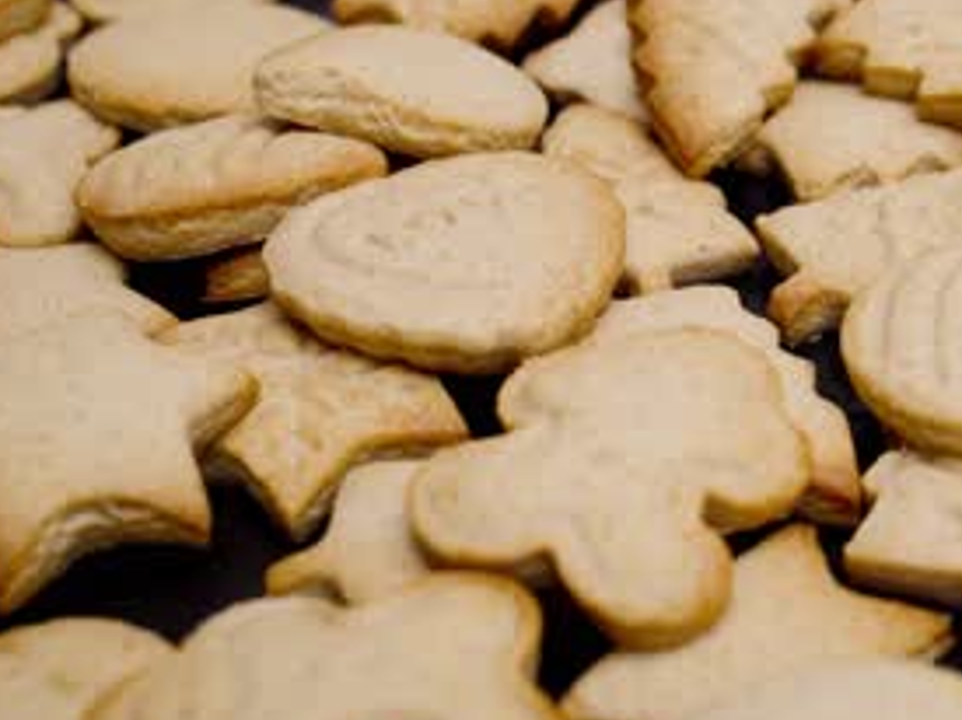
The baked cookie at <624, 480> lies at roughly 0.302 meters from the camera.
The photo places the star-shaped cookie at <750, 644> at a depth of 0.295 meters.
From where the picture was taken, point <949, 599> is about 0.309 meters away.
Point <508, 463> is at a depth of 0.306 meters.
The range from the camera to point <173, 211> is 0.347 meters.
